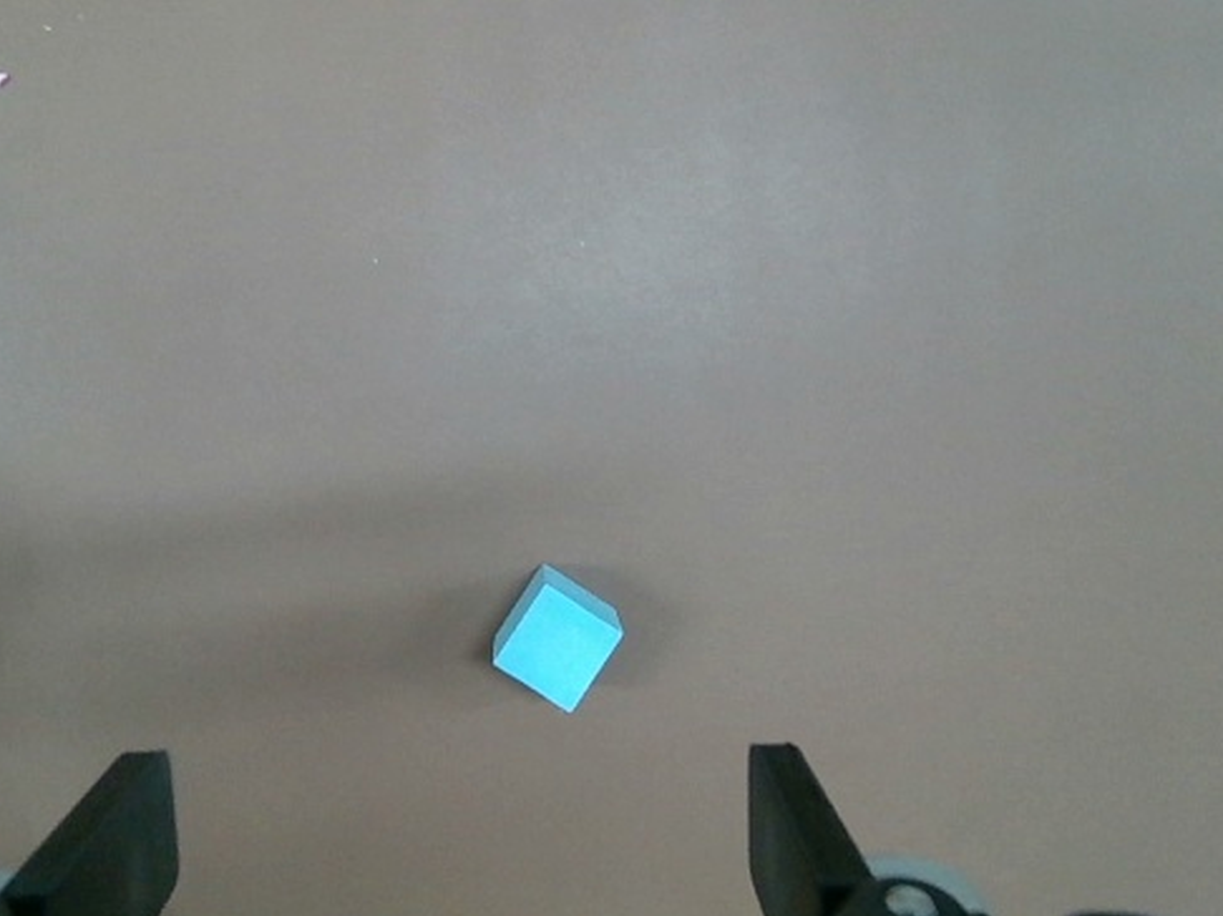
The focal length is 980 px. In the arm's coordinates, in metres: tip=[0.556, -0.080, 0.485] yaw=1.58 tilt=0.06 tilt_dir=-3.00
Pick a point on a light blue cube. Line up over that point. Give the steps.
Light blue cube: at (559, 632)
Where the gripper would land: (513, 454)
Error right in the image ~ 0.028 m
Error up in the image ~ -0.105 m
Image right, in the arm's axes = (cos(yaw), sin(yaw)) = (cos(1.58), sin(1.58)) = (-0.009, 1.000)
Image up, in the arm's axes = (-sin(yaw), cos(yaw)) = (-1.000, -0.009)
Move = error right * image right + error up * image up = 0.028 * (-0.009, 1.000) + (-0.105) * (-1.000, -0.009) = (0.105, 0.029) m
New position = tip + move = (0.556, -0.080) + (0.105, 0.029) = (0.661, -0.051) m
Distance to move = sqrt(0.105**2 + 0.029**2) = 0.109 m
Lined up before the move (within 0.02 m)? 0.109 >= 0.02, so no
